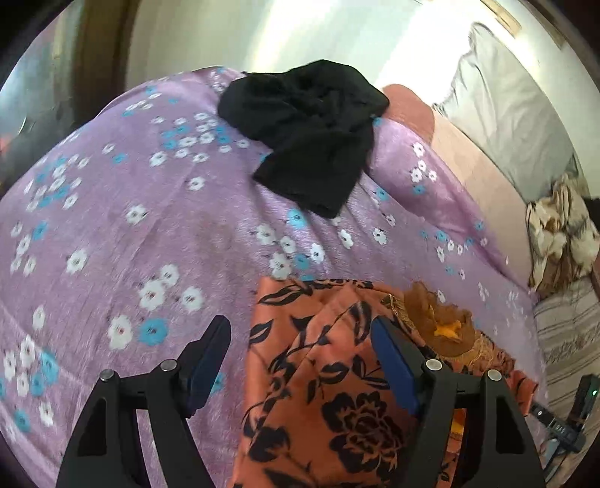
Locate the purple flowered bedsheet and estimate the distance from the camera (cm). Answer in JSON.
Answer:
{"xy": [131, 244], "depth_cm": 16.4}

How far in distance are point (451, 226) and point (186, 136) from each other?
0.52 meters

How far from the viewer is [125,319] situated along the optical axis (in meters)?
0.13

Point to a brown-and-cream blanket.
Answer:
[563,233]

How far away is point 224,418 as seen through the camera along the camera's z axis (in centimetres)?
12.1

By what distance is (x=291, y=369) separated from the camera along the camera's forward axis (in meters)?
0.13

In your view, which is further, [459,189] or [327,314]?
[459,189]

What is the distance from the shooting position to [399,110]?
0.35 meters

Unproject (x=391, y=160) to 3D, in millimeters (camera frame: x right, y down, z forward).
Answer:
(167, -176, 368)

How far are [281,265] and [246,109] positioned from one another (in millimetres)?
209

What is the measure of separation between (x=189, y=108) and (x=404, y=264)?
41.9 centimetres

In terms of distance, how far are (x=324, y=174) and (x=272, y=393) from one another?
26.4 centimetres

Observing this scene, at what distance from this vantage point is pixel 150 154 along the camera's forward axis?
22.6 centimetres

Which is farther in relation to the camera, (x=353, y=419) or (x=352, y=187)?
(x=352, y=187)

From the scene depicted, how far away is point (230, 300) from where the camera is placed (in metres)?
0.17

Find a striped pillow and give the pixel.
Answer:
(570,330)

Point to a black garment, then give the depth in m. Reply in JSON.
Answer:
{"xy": [311, 127], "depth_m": 0.266}

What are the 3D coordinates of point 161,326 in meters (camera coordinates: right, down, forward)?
(-0.101, 0.050, 0.141)

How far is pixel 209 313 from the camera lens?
6.39 inches

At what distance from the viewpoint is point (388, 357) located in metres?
0.09

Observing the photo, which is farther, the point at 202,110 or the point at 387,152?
the point at 387,152
